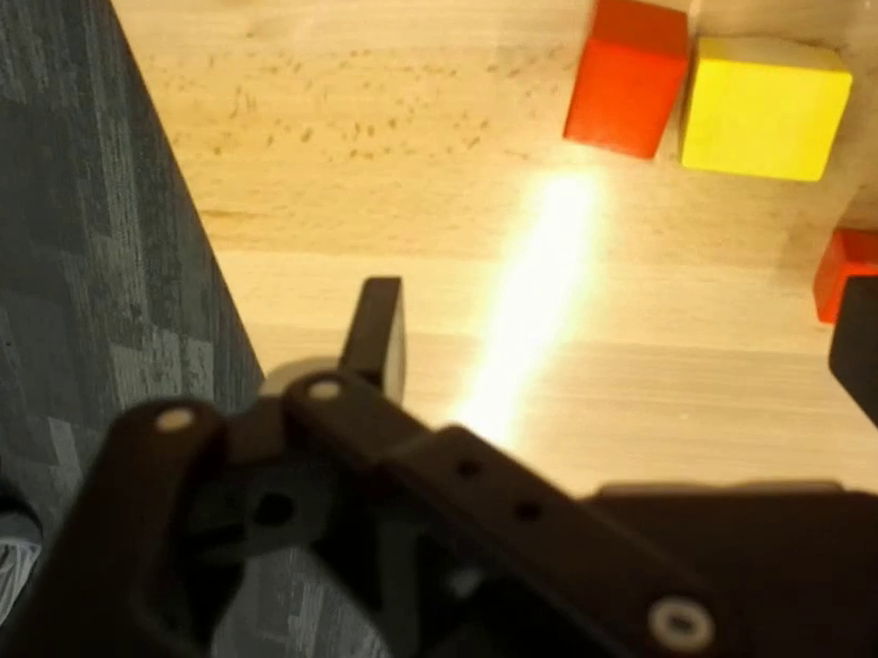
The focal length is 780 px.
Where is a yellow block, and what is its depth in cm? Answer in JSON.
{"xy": [772, 83], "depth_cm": 20.5}
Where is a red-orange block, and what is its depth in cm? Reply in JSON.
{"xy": [635, 57], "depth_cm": 20.6}
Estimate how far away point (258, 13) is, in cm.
25.5
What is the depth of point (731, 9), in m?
0.23
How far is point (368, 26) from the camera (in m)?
0.25
